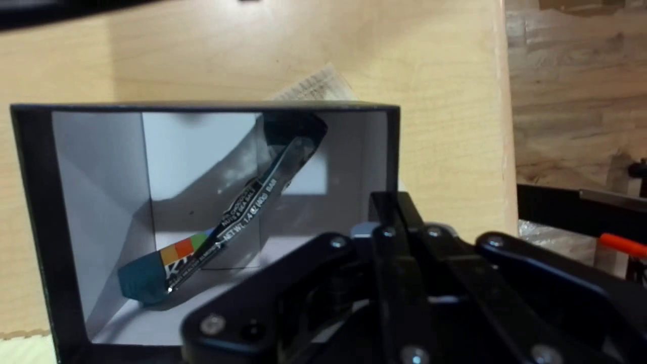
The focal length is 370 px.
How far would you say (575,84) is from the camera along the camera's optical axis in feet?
4.190

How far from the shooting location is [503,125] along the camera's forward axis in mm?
404

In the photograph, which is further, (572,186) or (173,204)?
(572,186)

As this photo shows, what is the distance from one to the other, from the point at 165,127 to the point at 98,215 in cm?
7.7

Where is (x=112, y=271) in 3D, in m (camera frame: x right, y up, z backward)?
(-0.115, -0.048, -0.201)

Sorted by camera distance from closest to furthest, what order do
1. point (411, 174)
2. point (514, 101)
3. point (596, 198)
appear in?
point (411, 174)
point (596, 198)
point (514, 101)

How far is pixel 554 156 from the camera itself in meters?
1.288

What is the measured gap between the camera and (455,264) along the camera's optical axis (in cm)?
10.2

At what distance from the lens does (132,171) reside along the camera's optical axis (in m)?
0.234

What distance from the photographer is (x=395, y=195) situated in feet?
0.530

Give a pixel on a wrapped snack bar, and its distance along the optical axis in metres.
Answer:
(243,207), 0.203 metres

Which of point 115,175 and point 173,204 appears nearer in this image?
point 115,175

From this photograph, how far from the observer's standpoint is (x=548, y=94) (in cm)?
126.3

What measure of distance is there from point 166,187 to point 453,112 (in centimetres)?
29.0

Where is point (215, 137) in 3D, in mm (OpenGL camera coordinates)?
(-75, 31, -251)

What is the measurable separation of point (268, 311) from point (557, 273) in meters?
0.080

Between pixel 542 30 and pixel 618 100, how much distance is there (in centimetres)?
38.6

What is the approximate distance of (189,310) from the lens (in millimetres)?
213

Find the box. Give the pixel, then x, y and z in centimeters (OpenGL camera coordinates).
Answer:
(38, 213), at (-11.8, -1.2, -15.2)
